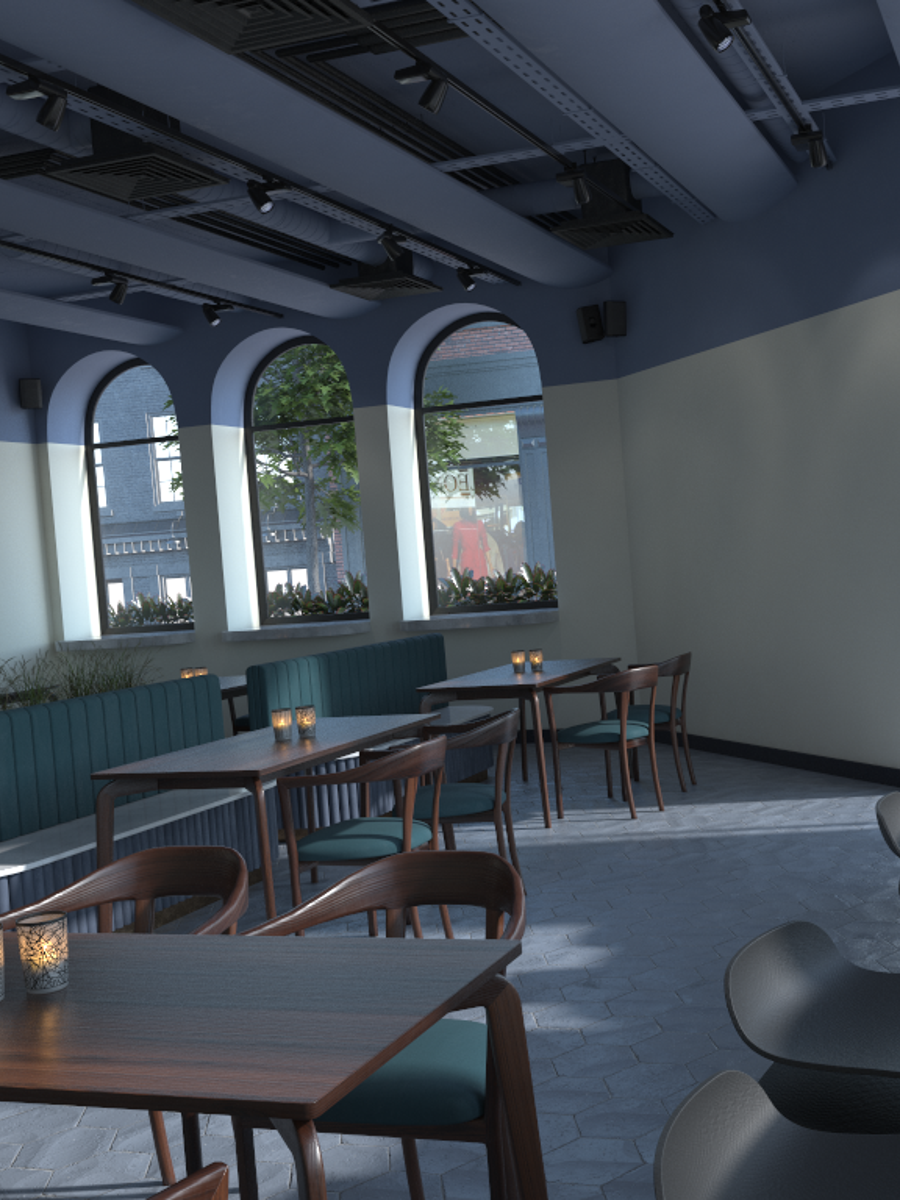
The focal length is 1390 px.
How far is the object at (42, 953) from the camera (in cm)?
229.1
